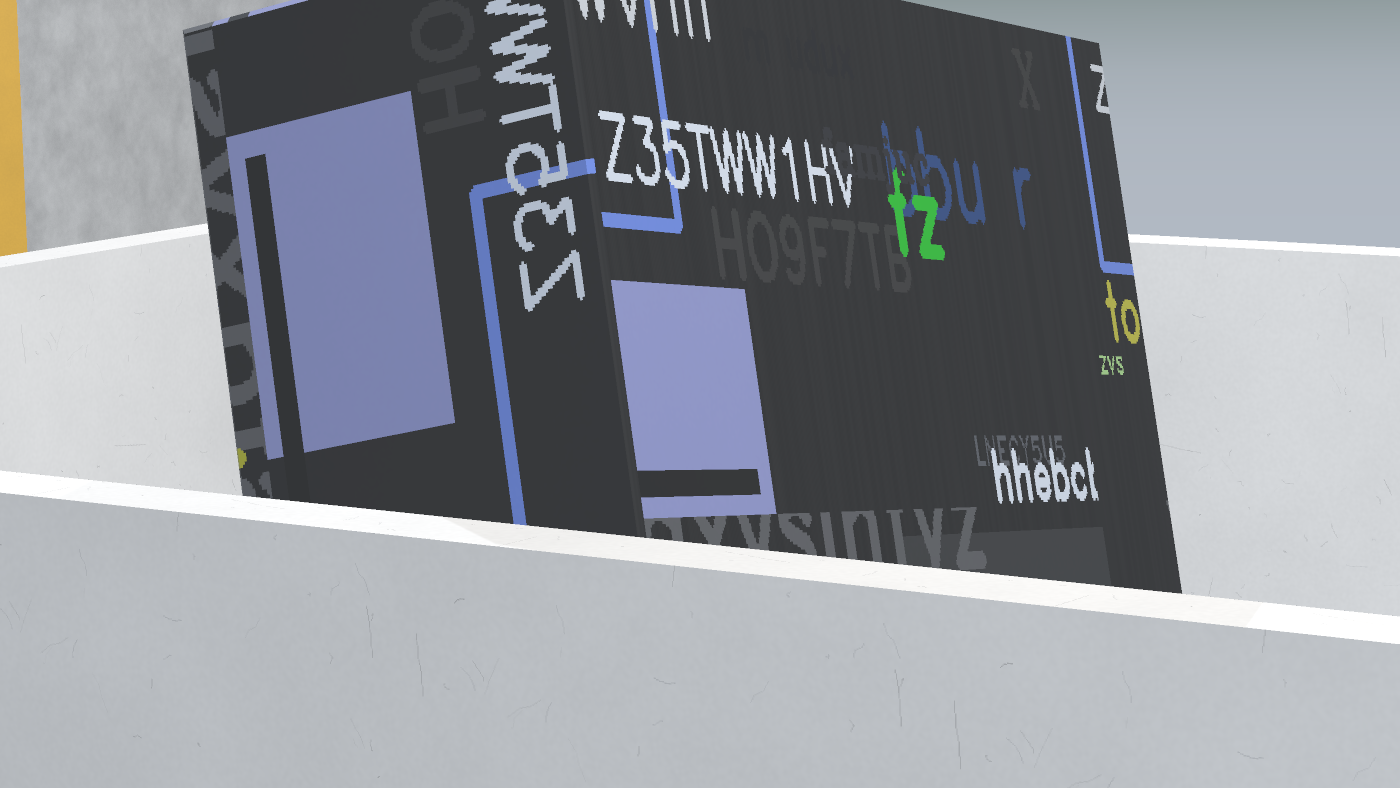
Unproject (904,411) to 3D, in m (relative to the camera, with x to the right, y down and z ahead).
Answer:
(0.029, 0.003, 0.542)

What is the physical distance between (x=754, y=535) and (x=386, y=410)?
0.05m

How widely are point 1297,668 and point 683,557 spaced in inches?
2.85

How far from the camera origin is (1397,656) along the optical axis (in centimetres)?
36.0

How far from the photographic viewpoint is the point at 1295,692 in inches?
14.40

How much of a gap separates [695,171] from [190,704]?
108 millimetres

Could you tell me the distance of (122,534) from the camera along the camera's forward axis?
441 millimetres

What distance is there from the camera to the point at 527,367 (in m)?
0.48

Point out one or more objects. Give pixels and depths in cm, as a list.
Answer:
- box [686,276]: 49.5 cm

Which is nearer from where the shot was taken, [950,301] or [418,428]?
[418,428]

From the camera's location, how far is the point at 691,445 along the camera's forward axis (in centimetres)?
48.9

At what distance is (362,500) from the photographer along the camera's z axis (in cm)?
49.7

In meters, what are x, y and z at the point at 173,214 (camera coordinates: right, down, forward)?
(-0.688, -0.235, 4.948)

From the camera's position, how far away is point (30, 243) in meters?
4.66

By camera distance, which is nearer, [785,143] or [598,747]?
[598,747]

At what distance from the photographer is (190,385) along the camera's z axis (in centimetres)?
72.2

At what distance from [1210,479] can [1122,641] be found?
314 millimetres

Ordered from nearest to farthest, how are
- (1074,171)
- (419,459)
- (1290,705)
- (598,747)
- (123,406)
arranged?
1. (1290,705)
2. (598,747)
3. (419,459)
4. (1074,171)
5. (123,406)
